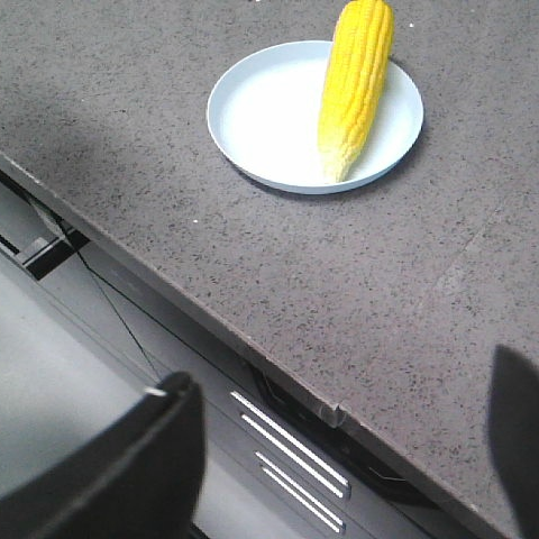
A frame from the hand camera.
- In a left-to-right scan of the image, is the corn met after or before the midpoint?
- After
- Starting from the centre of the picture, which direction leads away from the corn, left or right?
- Left
